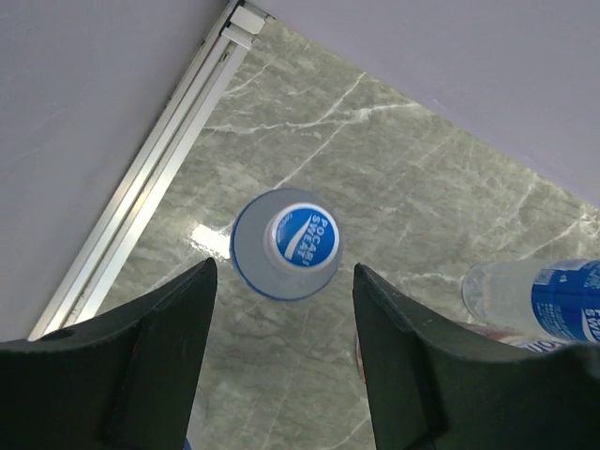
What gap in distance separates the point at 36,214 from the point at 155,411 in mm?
240

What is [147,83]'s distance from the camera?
330 millimetres

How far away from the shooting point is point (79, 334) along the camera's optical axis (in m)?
0.075

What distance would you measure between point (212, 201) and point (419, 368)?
304 millimetres

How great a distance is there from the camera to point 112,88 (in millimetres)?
279

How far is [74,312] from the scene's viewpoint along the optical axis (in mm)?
331

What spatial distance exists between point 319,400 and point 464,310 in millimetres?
176

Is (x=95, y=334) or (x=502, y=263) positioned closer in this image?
(x=95, y=334)

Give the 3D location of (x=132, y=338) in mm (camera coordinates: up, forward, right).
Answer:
(-24, 78, -35)

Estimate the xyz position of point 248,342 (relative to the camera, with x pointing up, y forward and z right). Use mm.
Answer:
(-108, 343, -47)

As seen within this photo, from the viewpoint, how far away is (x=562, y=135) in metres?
0.353

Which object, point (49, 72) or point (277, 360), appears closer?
point (49, 72)

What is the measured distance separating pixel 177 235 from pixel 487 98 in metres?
0.326

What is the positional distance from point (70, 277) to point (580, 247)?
0.539 metres

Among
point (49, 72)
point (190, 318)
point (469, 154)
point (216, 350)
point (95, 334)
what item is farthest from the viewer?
point (469, 154)

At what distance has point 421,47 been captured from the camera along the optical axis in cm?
33.8

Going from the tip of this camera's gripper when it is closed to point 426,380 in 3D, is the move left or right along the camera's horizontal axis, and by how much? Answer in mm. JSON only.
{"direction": "right", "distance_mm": 29}

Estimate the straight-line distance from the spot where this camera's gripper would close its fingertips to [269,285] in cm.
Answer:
4.0

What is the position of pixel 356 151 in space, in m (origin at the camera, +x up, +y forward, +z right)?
(0.078, 0.378, 0.060)

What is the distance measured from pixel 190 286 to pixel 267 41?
1.089ft

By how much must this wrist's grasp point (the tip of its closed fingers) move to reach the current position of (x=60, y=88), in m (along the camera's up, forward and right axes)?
(0.104, 0.077, -0.143)

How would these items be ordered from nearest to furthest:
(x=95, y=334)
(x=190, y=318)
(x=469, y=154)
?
(x=95, y=334) → (x=190, y=318) → (x=469, y=154)

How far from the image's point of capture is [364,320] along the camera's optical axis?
0.414 ft

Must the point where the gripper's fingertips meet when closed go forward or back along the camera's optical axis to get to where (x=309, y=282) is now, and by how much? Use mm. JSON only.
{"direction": "forward", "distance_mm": 38}

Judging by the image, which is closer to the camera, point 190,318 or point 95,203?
point 190,318

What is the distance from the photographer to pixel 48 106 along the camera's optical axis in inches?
8.81

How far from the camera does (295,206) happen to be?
5.94 inches
